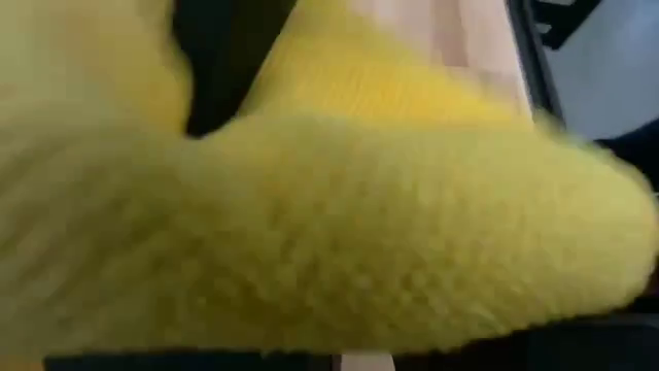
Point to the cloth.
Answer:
(330, 227)

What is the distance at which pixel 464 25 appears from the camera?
0.213 metres
